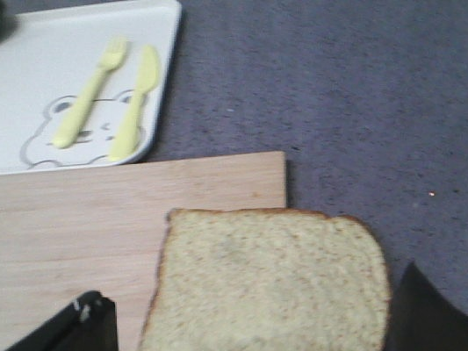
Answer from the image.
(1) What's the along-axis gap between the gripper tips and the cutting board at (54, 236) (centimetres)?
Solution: 19.7 cm.
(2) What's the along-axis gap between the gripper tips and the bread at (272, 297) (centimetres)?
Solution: 12.4 cm.
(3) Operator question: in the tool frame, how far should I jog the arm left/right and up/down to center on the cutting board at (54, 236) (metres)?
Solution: Left: 0.146 m, down: 0.069 m.
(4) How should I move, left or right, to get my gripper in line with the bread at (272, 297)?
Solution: Right.
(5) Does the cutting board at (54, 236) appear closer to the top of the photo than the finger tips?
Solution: Yes.
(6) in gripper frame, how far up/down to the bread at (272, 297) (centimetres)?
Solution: Down: 7.5 cm.
